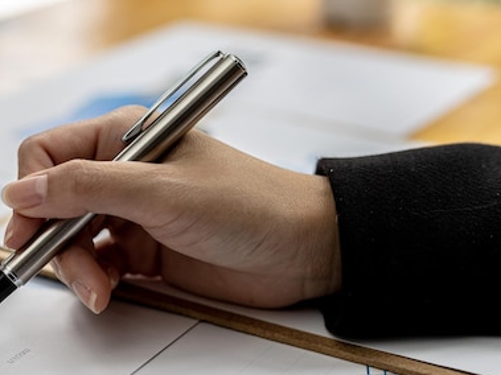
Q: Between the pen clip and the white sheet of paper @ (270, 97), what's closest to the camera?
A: The pen clip
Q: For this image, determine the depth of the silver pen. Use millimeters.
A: 510 millimetres
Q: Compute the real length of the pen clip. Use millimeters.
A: 41 millimetres
